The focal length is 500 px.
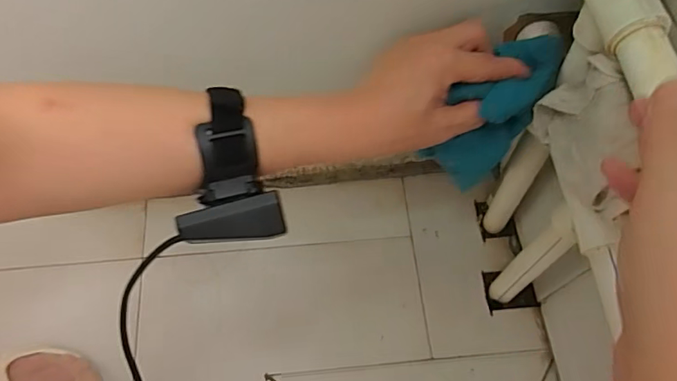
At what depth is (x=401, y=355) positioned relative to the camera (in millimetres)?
509

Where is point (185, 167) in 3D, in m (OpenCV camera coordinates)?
(-0.093, -0.014, 0.306)

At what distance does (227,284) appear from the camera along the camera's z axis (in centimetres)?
54.8

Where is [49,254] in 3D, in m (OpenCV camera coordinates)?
(-0.310, 0.069, 0.540)

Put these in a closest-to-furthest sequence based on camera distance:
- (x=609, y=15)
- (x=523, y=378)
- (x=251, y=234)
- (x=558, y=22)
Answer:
(x=609, y=15), (x=251, y=234), (x=558, y=22), (x=523, y=378)

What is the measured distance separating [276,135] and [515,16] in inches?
8.35

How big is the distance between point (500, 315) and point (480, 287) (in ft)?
0.111

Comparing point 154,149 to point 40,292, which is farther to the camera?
point 40,292

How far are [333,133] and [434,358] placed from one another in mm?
293

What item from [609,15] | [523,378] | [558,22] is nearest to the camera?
[609,15]

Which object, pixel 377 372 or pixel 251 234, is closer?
pixel 251 234

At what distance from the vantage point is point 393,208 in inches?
22.67

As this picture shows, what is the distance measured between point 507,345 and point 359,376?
154mm

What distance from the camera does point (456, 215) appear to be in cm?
57.5

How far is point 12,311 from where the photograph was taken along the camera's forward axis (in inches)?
20.62

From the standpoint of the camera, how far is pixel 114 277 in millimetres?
542

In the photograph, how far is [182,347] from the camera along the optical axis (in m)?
0.532

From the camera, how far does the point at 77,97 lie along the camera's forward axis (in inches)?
10.98

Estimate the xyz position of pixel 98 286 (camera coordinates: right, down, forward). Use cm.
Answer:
(-25.6, 10.2, 53.7)

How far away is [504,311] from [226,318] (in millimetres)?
294

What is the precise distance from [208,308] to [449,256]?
0.876 ft

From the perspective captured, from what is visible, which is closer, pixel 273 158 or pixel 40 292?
pixel 273 158

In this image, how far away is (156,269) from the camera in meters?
0.545
